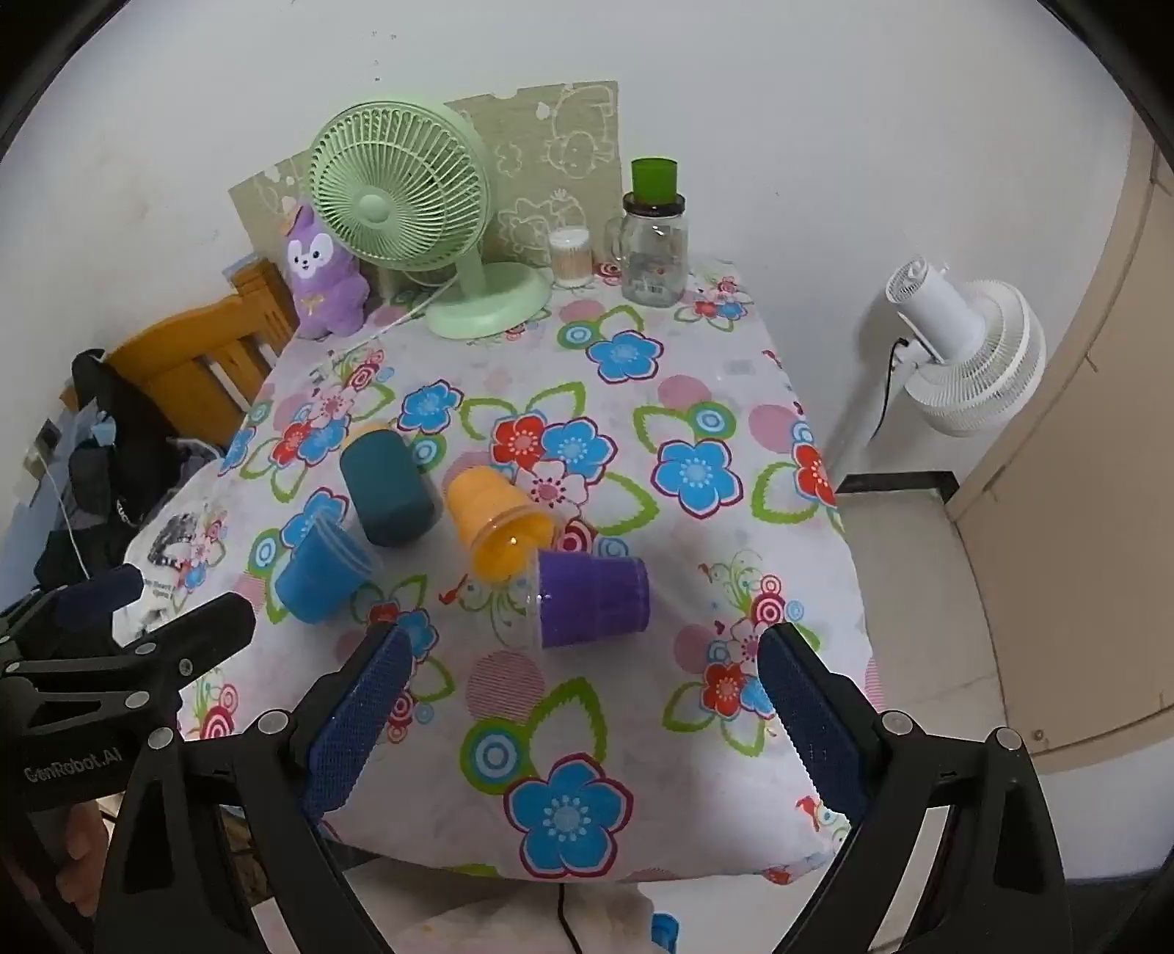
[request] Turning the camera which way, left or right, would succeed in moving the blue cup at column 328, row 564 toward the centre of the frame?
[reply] Left.
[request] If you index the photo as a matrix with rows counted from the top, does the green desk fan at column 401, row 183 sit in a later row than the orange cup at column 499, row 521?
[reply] No.
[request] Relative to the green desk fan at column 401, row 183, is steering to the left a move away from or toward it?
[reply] Toward.
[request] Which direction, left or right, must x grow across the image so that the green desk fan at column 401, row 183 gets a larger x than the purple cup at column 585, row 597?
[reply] Left.
